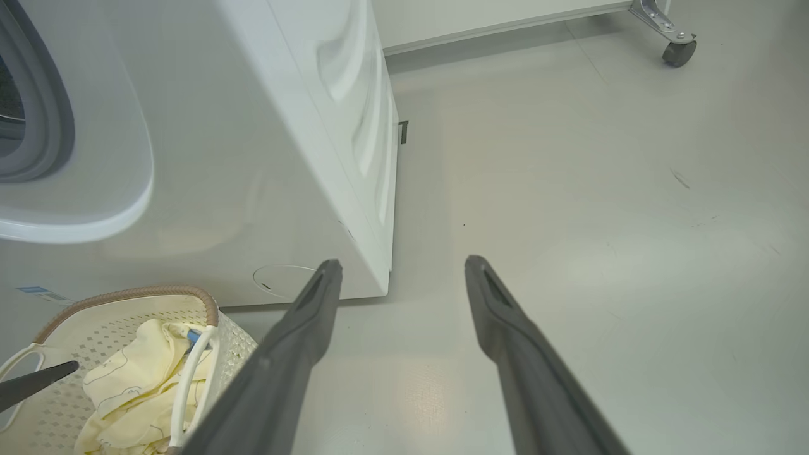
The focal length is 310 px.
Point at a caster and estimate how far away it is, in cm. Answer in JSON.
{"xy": [678, 52], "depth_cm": 59.1}
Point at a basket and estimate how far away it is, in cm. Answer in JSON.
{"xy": [93, 327], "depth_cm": 40.4}
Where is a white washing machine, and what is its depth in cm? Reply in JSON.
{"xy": [200, 130], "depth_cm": 20.4}
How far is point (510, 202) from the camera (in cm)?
50.2
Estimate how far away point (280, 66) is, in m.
0.202
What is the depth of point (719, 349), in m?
0.325
